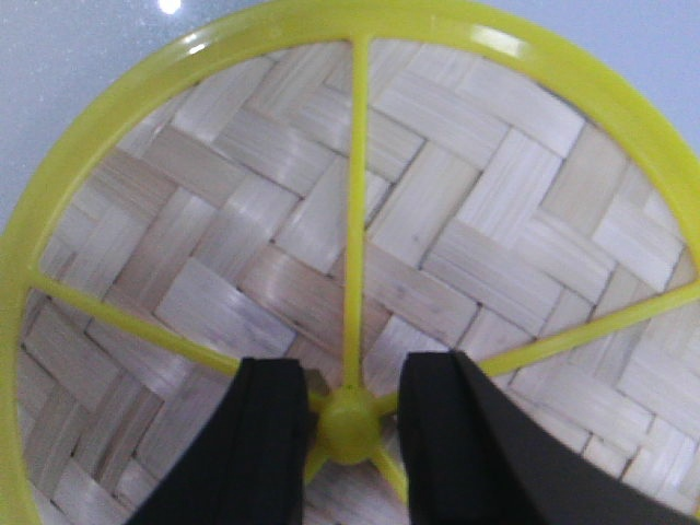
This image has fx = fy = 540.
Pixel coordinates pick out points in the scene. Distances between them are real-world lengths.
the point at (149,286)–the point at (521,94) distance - 11 centimetres.
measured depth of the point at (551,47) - 14 centimetres.
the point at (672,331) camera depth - 14 centimetres.
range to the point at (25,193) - 15 centimetres.
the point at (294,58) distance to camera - 15 centimetres.
